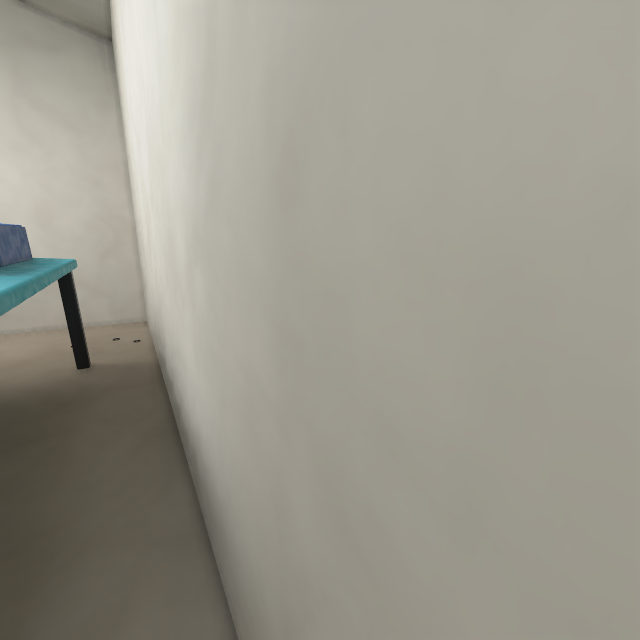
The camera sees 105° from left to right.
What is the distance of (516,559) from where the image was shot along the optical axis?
10.0 centimetres

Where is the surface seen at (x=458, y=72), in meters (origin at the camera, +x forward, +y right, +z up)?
(0.097, 0.056, 0.099)

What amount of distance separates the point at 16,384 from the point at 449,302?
7.941 feet

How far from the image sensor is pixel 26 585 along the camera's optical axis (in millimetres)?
654

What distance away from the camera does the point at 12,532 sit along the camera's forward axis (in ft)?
2.514

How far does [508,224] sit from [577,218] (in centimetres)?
1.8

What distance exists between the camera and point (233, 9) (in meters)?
0.245

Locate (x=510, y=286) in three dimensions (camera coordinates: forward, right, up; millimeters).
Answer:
(92, 72, 13)

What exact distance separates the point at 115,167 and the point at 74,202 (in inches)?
19.70

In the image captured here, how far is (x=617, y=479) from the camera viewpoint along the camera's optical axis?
2.98 inches

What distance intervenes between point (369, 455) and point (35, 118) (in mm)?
3490

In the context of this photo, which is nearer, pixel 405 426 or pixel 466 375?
pixel 466 375

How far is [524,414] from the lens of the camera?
0.303 ft

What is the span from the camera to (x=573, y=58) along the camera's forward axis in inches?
2.88

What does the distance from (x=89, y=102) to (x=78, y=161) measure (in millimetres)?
517

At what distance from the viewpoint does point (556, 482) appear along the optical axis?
8.7 centimetres

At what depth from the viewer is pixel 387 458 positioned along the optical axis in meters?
0.149

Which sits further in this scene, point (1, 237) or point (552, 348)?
point (1, 237)

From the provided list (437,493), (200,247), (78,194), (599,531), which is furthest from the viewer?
(78,194)

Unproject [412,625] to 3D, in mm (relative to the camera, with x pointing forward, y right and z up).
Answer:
(148, 57, -187)

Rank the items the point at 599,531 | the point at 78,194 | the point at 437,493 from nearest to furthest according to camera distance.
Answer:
the point at 599,531 → the point at 437,493 → the point at 78,194

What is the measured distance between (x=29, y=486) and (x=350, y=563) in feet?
4.566

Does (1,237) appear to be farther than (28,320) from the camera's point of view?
No
